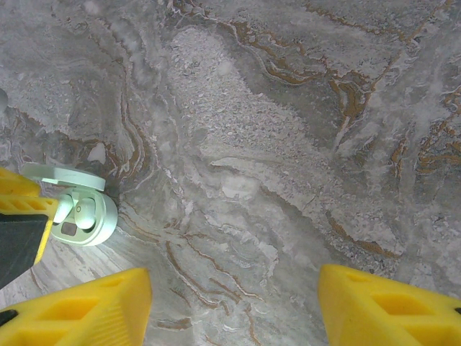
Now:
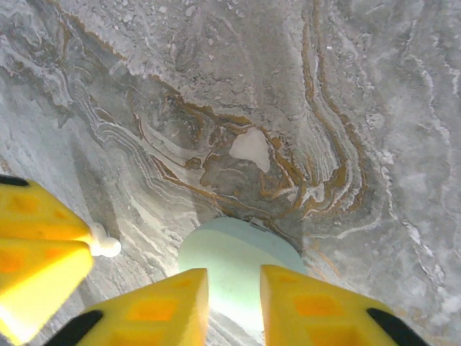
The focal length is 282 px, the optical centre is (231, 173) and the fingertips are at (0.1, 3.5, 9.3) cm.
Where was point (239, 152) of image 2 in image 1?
[92, 157]
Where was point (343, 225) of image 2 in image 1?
[138, 180]
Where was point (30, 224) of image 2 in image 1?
out of view
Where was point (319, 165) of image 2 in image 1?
[127, 152]
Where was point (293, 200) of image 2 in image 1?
[115, 175]
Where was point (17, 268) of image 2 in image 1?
out of view
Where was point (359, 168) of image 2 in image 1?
[143, 147]
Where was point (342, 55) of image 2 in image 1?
[135, 101]
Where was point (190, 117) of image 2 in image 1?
[71, 146]
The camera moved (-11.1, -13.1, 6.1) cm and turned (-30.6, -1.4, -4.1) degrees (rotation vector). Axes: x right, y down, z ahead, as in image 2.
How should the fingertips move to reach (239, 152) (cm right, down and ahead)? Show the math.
Same point in image 1: (92, 157)
Lens distortion: small
Corrected for the turn = (92, 157) rotated by (30.6, 1.4, 4.1) degrees = (80, -28)
Shift in y = -28 - 152 = -180 px
Pixels from centre = -28 - 173 = -201 px
Depth = (focal length * move down - pixels from centre * move ahead) / shift = (282 * (-13.1) - (-201) * 6.1) / (-180) = (-3694.2 - (-1226.1)) / (-180) = -2468.1 / (-180) = 13.7 cm
Right of the camera = (x - centre x) * depth / focal length = (239 - 231) * 13.7 / 282 = 0.4 cm
Down from the camera = (y - centre y) * depth / focal length = (152 - 173) * 13.7 / 282 = -1.0 cm
From the fingertips = (right, down, depth) - fingertips = (0.4, -1.0, 13.7) - (0.1, 3.5, 9.3) = (0.3, -4.5, 4.4) cm
Between the fingers? no
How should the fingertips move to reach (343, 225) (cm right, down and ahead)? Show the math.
Same point in image 1: (138, 180)
Lens distortion: small
Corrected for the turn = (138, 180) rotated by (30.6, 1.4, 4.1) degrees = (138, 8)
Shift in y = 8 - 225 = -217 px
Pixels from centre = 8 - 173 = -165 px
Depth = (focal length * move down - pixels from centre * move ahead) / shift = (282 * (-13.1) - (-165) * 6.1) / (-217) = (-3694.2 - (-1006.5)) / (-217) = -2687.7 / (-217) = 12.4 cm
Right of the camera = (x - centre x) * depth / focal length = (343 - 231) * 12.4 / 282 = 4.9 cm
Down from the camera = (y - centre y) * depth / focal length = (225 - 173) * 12.4 / 282 = 2.3 cm
From the fingertips = (right, down, depth) - fingertips = (4.9, 2.3, 12.4) - (0.1, 3.5, 9.3) = (4.8, -1.2, 3.1) cm
Between the fingers? no
